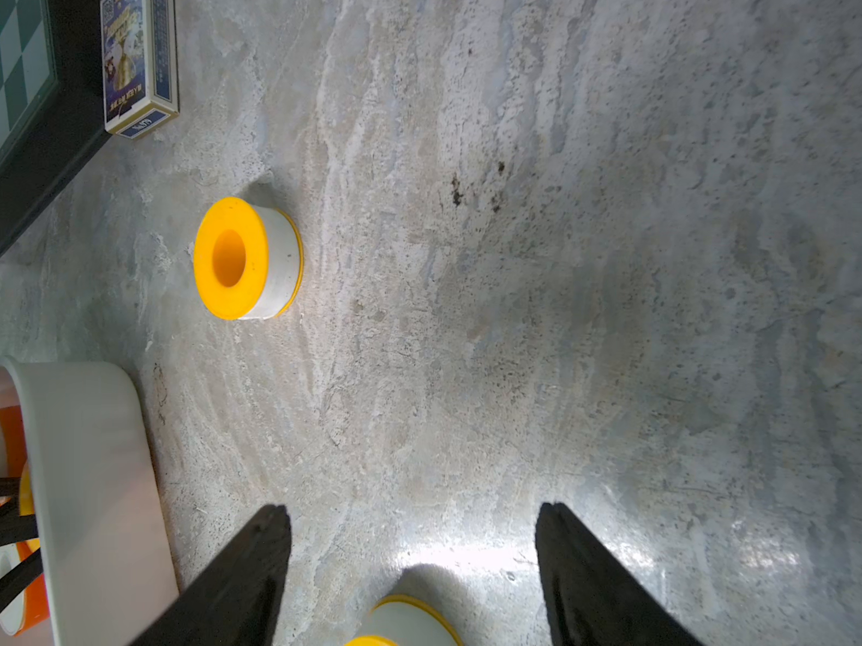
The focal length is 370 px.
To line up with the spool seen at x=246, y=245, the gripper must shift left.
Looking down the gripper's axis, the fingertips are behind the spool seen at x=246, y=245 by 10.6 cm.
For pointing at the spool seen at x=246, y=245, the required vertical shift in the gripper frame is up.
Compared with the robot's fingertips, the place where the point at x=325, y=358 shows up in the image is higher.
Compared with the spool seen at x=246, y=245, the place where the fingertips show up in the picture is lower.
